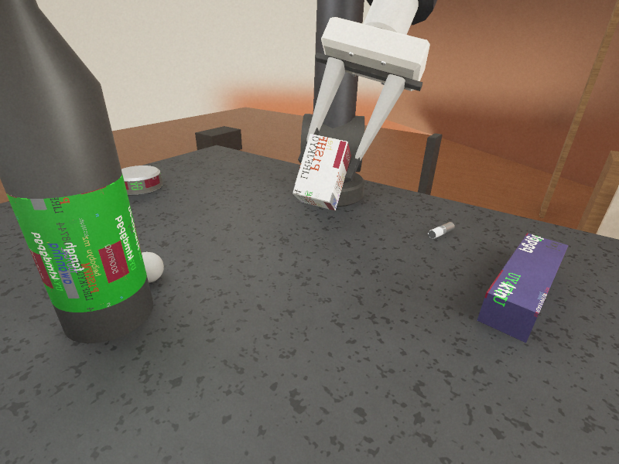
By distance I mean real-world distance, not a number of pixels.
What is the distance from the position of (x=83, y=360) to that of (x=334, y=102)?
49.6 cm

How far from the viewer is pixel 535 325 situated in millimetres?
385

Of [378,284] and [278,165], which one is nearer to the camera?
[378,284]

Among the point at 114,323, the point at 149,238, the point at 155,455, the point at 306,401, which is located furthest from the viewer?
the point at 149,238

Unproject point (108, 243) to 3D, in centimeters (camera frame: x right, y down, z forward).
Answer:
(-18.0, 1.0, 31.6)

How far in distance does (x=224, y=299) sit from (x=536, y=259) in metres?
0.38

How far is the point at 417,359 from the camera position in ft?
1.11

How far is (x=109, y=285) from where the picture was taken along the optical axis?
0.33 metres

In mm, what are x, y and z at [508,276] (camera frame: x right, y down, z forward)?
(224, 50, 396)

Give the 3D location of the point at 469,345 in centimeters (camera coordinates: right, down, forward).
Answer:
(16.2, 11.5, 35.8)

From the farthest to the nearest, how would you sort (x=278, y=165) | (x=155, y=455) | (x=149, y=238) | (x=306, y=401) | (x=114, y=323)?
(x=278, y=165) → (x=149, y=238) → (x=114, y=323) → (x=306, y=401) → (x=155, y=455)

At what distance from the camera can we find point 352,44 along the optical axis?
0.35 m

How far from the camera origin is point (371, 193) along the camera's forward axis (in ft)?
2.33

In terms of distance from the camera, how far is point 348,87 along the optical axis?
0.59 m

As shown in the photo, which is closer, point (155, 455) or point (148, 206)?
point (155, 455)

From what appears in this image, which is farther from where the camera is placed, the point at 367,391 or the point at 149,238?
the point at 149,238

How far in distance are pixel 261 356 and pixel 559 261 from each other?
1.209ft

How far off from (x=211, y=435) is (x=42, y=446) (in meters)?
0.12

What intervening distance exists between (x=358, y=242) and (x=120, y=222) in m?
0.33

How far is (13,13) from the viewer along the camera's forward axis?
240 mm

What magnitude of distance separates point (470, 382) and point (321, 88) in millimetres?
317

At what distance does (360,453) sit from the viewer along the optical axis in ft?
0.86

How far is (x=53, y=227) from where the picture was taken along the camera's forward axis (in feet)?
0.94
